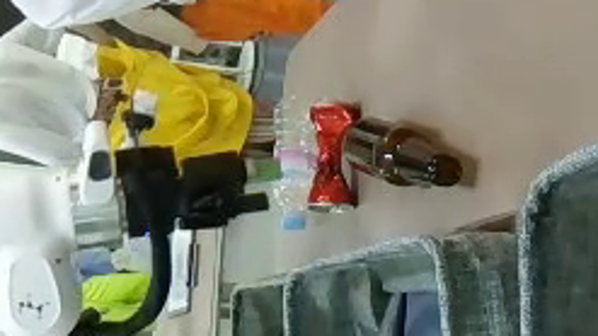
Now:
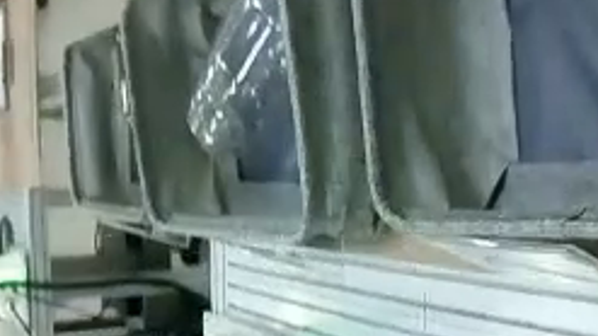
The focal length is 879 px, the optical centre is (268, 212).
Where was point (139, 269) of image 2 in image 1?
out of view
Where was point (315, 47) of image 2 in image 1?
out of view
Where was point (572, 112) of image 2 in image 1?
out of view
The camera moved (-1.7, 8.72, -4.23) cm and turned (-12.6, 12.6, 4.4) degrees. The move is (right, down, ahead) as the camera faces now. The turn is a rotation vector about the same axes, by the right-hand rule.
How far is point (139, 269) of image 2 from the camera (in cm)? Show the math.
Match in image 1: out of view, so can't triangulate
Estimated depth ≈ 255.8 cm
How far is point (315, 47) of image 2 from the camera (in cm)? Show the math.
Match in image 1: out of view, so can't triangulate
Estimated depth ≈ 57.4 cm
